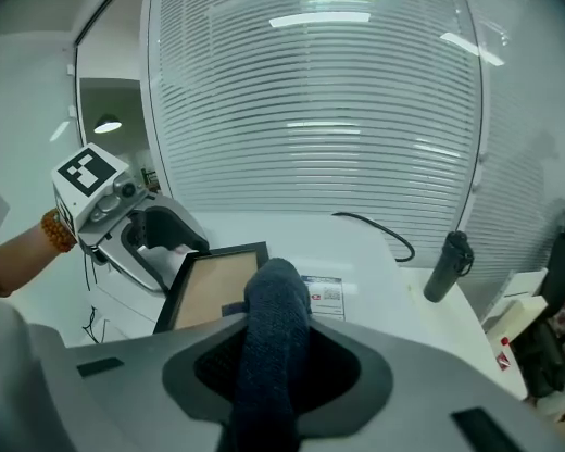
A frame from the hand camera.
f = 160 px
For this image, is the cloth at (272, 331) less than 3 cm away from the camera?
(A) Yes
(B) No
B
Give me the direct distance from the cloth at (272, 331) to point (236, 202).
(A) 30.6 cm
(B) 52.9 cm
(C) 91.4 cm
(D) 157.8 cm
B
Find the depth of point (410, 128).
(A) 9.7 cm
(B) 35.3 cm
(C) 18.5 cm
B
